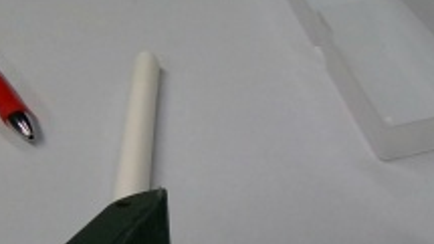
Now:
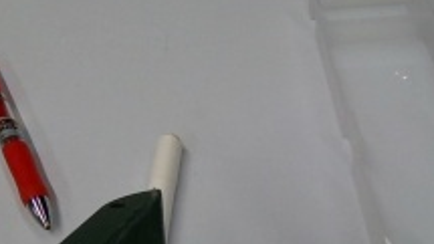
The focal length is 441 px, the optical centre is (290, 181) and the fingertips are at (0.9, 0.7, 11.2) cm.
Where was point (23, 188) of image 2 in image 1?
[1, 107]
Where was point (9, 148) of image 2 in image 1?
out of view
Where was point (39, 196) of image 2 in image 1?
[18, 112]
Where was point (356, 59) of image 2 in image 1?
out of view
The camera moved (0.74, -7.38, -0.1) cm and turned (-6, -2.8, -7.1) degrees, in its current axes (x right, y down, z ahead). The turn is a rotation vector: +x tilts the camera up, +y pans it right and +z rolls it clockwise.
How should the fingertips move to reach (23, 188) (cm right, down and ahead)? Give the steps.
Match in image 1: (1, 107)
Lens distortion: small
Without the rotation = (1, 107) rotated by (6, 2.8, 7.1) degrees = (38, 27)
Shift in y = 27 - 188 = -161 px
Pixels from centre = 27 - 181 = -154 px
Depth = (focal length * move down - pixels from centre * move ahead) / shift = (441 * (-7.38) - (-154) * (-0.1)) / (-161) = (-3254.58 - 15.4) / (-161) = -3269.98 / (-161) = 20.3 cm
Right of the camera = (x - centre x) * depth / focal length = (23 - 290) * 20.3 / 441 = -12.3 cm
Down from the camera = (y - centre y) * depth / focal length = (188 - 181) * 20.3 / 441 = 0.3 cm
From the fingertips = (right, down, depth) - fingertips = (-12.3, 0.3, 20.3) - (0.9, 0.7, 11.2) = (-13.2, -0.4, 9.1) cm
Between the fingers? no
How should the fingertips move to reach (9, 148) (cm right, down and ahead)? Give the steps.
Match in image 1: out of view, so can't triangulate
Estimated depth ≈ 21.5 cm
Right of the camera ≈ -13.9 cm
Down from the camera ≈ -1.6 cm
From the fingertips = (right, down, depth) - fingertips = (-13.9, -1.6, 21.5) - (0.9, 0.7, 11.2) = (-14.8, -2.3, 10.3) cm
Between the fingers? no
